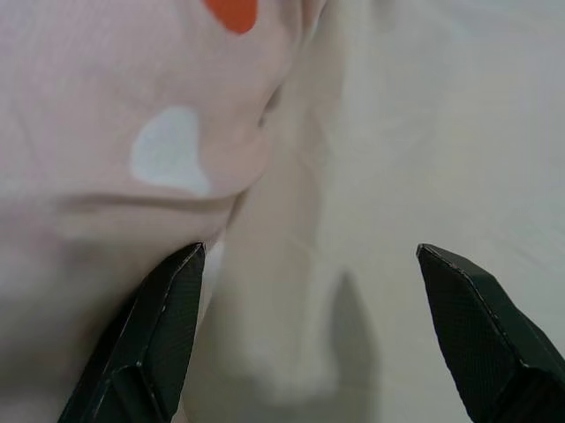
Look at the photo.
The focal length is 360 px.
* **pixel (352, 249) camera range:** 18cm
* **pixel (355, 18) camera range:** 26cm
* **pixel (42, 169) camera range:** 7cm
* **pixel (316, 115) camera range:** 22cm
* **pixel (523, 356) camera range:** 7cm
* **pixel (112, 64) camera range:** 7cm
